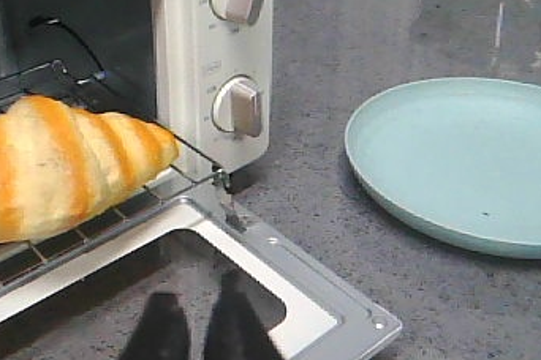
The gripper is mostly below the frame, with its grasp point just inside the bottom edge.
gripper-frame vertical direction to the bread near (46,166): down
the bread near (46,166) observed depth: 354 millimeters
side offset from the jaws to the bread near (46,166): left by 65 millimeters
